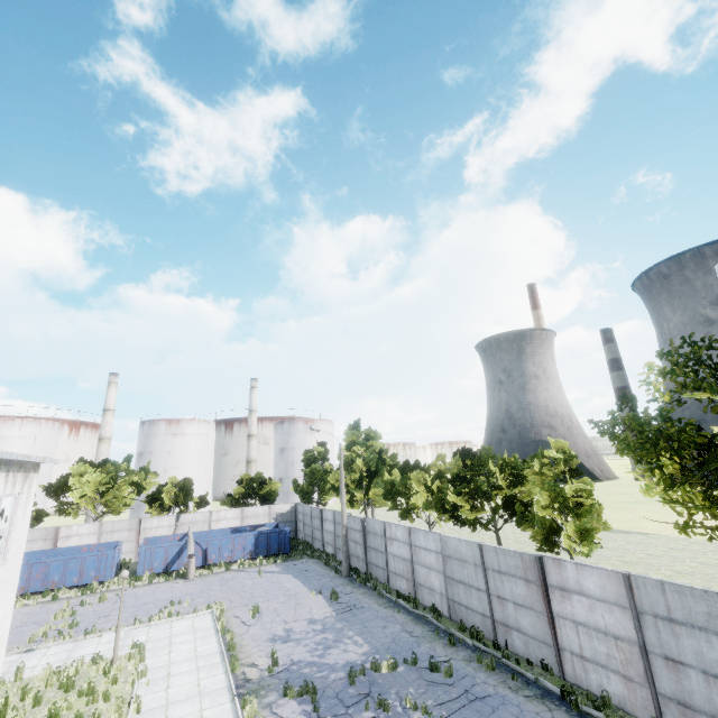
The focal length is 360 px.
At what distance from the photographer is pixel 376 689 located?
12062 millimetres

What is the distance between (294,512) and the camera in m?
39.8

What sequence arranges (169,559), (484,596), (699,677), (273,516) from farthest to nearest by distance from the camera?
(273,516) → (169,559) → (484,596) → (699,677)

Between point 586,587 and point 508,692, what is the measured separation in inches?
165

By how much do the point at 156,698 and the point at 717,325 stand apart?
92555 mm

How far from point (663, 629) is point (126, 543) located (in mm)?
38722

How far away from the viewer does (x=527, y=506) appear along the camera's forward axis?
21.8m

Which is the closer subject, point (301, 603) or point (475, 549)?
point (475, 549)

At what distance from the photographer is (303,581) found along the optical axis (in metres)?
24.1

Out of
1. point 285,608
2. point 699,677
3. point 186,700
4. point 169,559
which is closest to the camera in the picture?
point 699,677

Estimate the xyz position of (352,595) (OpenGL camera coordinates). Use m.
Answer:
(-0.36, -13.84, -21.05)

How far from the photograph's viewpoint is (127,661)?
14914 mm

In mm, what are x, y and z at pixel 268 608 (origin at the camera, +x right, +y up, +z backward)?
(-4968, -13732, -19750)

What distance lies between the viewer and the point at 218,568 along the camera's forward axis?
28.3 metres

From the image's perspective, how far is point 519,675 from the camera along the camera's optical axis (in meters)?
12.3

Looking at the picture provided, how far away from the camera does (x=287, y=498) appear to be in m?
70.1

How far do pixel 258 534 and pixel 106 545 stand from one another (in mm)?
12510

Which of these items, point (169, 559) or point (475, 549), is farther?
point (169, 559)

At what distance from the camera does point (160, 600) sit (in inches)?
869

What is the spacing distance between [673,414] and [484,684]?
3247 inches

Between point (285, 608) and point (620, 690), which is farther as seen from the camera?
point (285, 608)

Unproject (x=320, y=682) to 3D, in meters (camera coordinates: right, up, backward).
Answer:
(-1.36, -11.39, -12.63)

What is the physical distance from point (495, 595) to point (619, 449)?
829 cm
